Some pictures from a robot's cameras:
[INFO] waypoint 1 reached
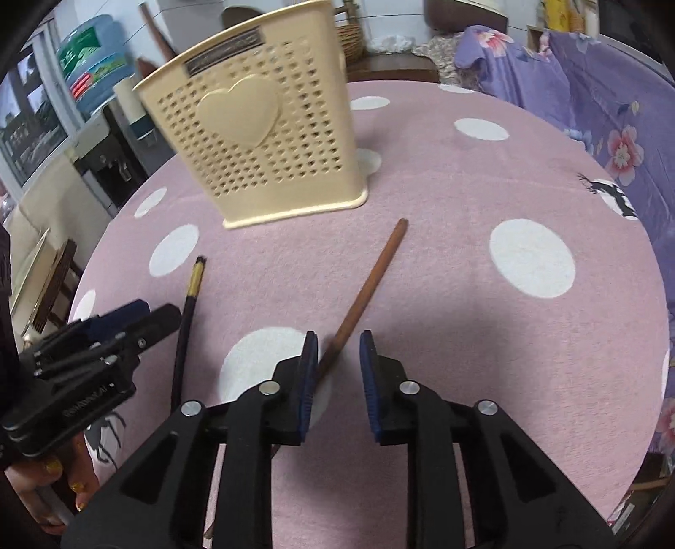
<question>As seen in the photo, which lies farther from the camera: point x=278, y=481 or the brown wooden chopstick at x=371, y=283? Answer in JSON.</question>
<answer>{"result": "brown wooden chopstick at x=371, y=283"}</answer>
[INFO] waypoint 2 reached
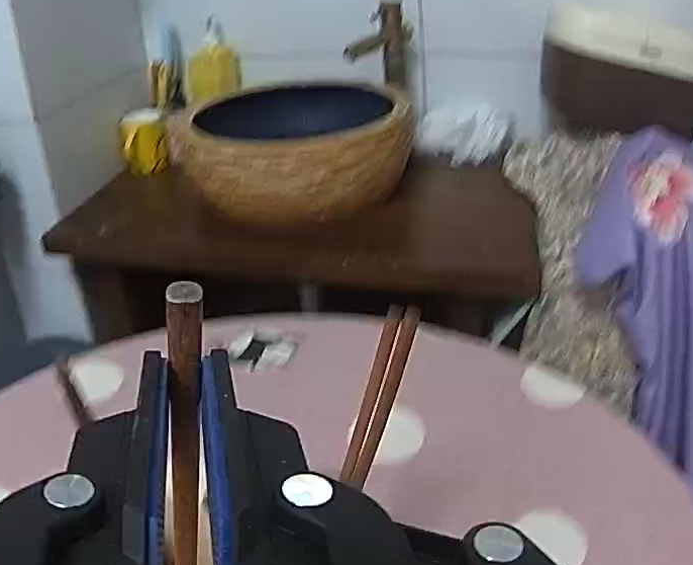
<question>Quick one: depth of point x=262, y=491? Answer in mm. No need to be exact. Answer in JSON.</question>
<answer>{"result_mm": 83}</answer>
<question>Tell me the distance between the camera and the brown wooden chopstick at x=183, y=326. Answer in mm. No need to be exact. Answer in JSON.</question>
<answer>{"result_mm": 119}</answer>
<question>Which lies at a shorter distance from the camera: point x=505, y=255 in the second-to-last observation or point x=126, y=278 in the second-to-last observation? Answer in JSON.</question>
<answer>{"result": "point x=505, y=255 in the second-to-last observation"}</answer>
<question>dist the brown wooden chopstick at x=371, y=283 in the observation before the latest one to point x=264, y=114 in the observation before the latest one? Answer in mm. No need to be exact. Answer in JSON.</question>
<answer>{"result_mm": 127}</answer>
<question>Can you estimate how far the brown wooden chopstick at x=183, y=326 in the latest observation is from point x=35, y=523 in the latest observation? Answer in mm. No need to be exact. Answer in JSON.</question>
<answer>{"result_mm": 57}</answer>
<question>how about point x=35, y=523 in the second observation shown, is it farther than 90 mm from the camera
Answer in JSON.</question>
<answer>{"result": false}</answer>
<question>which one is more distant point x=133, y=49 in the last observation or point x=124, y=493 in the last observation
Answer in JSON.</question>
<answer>{"result": "point x=133, y=49 in the last observation"}</answer>
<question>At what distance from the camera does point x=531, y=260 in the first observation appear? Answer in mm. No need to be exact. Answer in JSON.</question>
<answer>{"result_mm": 141}</answer>
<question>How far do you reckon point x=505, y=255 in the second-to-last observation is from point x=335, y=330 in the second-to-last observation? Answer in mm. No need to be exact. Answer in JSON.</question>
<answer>{"result_mm": 122}</answer>
